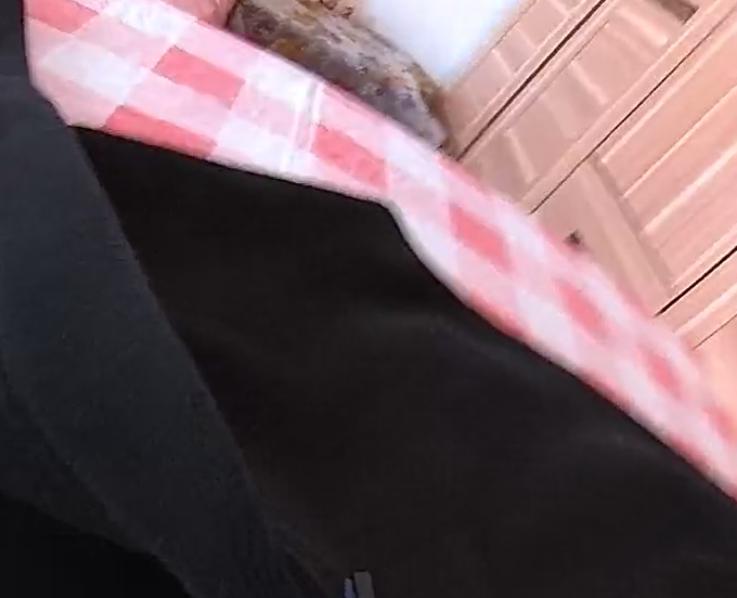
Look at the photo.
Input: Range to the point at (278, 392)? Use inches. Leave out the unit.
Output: 9
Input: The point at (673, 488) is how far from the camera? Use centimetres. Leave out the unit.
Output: 35
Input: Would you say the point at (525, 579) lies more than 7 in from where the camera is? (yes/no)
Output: Yes.
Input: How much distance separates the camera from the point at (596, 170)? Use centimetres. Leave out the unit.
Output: 108
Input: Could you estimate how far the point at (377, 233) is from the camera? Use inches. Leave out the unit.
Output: 13
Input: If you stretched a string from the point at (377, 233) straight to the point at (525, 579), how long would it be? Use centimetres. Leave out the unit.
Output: 17
